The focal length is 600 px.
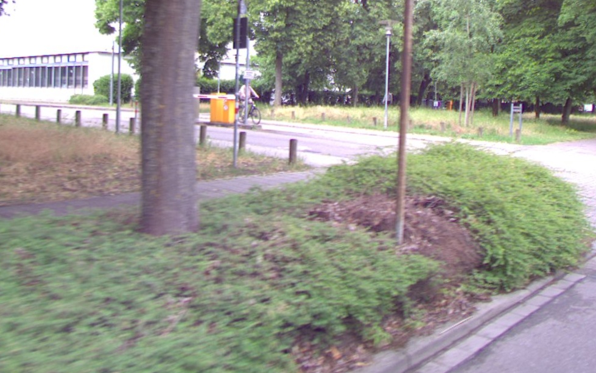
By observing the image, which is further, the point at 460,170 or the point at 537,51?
the point at 537,51

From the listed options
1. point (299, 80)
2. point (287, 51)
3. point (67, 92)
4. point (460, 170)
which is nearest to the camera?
point (460, 170)

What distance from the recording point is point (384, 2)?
36218 mm

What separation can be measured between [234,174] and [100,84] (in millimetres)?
36419

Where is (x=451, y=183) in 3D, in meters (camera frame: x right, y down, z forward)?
(1.38, -0.04, 5.60)

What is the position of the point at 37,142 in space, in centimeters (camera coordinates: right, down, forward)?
(-478, -77, 1079)

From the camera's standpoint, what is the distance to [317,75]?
152ft

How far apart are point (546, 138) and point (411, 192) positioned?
62.8 ft

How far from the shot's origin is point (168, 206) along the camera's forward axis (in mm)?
7365

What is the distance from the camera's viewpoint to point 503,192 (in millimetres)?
5674

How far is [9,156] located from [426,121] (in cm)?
1878

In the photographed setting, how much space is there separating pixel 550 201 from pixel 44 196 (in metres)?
5.76

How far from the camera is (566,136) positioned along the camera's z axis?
81.1 ft

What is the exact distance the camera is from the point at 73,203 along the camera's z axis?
7.12 meters

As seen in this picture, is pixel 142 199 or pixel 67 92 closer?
pixel 142 199

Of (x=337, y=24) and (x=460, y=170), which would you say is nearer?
(x=460, y=170)

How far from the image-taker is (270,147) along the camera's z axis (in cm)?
1489

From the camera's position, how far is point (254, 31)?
29.9m

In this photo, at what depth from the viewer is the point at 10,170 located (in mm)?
8475

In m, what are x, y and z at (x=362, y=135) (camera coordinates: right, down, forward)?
(2.16, -1.66, 20.46)

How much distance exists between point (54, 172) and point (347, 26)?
26.2 m

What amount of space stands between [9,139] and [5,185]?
3.85m

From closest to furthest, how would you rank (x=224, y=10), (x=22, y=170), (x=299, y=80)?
(x=22, y=170) → (x=224, y=10) → (x=299, y=80)
